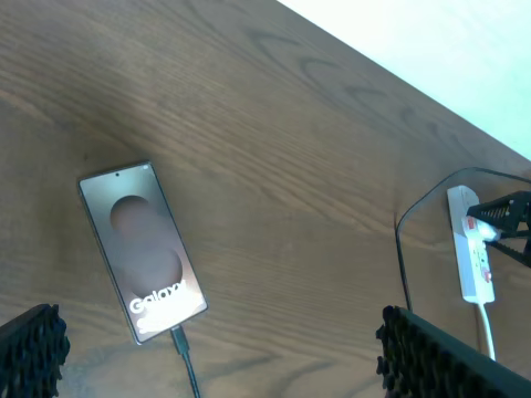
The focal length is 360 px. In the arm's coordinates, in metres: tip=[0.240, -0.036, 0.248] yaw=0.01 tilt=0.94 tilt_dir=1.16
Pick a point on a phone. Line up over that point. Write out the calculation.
Phone: pixel (143, 249)
Spot straight below the gripper: (77, 333)
Offset right in the picture: about 0.046 m
Offset up in the picture: about 0.077 m
Picture right, in the arm's axes = (cos(yaw), sin(yaw)) = (cos(0.01), sin(0.01)) = (1.000, 0.010)
Picture up, in the arm's axes = (-sin(yaw), cos(yaw)) = (-0.010, 1.000)
Move = offset right * picture right + offset up * picture up = 0.046 * (1.000, 0.010) + 0.077 * (-0.010, 1.000) = (0.045, 0.077) m
Target = tip + move = (0.240, -0.036) + (0.045, 0.077) = (0.285, 0.041) m
Distance to move = sqrt(0.045^2 + 0.077^2) = 0.089 m
Already lined up (within 0.02 m)? 0.089 >= 0.02, so no
